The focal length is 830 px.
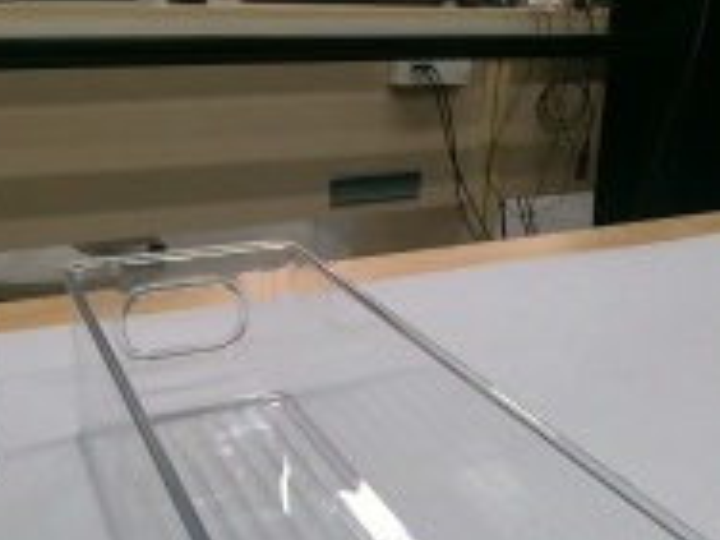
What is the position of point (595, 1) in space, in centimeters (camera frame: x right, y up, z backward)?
(51.9, 59.7, -186.2)

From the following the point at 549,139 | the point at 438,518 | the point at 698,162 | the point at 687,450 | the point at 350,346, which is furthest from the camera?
the point at 549,139

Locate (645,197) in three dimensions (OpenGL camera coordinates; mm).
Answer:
(530, 138, -1591)

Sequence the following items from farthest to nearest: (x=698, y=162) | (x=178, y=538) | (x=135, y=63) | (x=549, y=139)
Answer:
(x=549, y=139) → (x=698, y=162) → (x=135, y=63) → (x=178, y=538)

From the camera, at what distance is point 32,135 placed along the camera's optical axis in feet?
4.55

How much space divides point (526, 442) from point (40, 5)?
53.27 inches

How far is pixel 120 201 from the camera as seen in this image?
150.6 cm

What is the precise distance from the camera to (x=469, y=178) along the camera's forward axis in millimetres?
1832

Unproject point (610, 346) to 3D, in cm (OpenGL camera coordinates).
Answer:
(13.3, -4.0, -45.5)

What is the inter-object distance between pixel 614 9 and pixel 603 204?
383 mm

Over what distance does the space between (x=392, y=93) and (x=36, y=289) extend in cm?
94.0

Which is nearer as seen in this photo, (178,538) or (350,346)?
(178,538)

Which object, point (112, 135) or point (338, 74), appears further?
point (338, 74)

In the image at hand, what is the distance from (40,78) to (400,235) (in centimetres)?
82.7

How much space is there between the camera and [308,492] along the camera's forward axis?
1.020ft

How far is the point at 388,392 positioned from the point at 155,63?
0.95 m

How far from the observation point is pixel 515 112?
182.9cm

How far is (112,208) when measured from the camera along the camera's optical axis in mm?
1507

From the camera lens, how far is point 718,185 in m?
1.62

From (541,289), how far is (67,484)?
325 millimetres

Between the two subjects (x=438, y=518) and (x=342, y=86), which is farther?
(x=342, y=86)

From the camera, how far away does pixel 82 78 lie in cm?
138.9

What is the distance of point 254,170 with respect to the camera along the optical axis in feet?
5.26
